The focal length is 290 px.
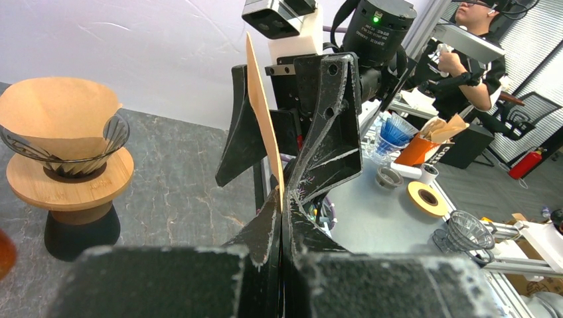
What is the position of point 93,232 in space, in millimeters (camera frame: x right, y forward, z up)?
(-255, 375, -96)

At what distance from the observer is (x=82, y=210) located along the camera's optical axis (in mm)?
335

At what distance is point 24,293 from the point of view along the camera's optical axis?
0.343m

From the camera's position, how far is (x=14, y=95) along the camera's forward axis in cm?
28.1

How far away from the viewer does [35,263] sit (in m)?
0.370

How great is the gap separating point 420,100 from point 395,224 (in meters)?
0.927

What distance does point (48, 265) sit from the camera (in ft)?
1.225

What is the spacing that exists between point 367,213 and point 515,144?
3.716m

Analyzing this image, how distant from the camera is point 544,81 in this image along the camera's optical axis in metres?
3.268

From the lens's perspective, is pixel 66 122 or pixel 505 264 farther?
pixel 505 264

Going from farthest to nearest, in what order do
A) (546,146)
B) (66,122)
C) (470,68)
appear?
(546,146)
(470,68)
(66,122)

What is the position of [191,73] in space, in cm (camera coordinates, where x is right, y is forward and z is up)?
(-22.8, 69.0, 20.8)

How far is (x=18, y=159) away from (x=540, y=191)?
14.581ft

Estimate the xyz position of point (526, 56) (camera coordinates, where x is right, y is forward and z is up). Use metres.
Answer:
(2.905, 3.424, 1.247)

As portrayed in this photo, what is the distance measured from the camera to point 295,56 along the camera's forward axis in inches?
10.23

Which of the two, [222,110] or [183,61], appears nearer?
[183,61]

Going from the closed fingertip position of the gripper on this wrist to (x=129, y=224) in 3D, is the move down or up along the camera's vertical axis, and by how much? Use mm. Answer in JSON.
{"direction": "down", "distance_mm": 85}

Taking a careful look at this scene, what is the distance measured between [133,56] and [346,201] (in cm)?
59.5

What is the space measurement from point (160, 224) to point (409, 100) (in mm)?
1235

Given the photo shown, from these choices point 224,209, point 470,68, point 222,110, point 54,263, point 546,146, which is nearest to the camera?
point 54,263

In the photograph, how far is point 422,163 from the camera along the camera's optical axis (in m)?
0.861

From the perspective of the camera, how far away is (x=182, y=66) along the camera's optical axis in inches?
26.55

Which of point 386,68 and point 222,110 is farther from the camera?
point 222,110

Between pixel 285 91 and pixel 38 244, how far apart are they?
39.8 centimetres

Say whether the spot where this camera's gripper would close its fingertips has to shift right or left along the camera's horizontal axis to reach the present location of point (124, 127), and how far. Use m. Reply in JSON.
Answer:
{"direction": "left", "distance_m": 0.182}

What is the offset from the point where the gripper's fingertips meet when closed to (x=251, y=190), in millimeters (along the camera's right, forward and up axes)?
(-71, 462, -47)

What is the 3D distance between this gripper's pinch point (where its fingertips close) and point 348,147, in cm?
11.0
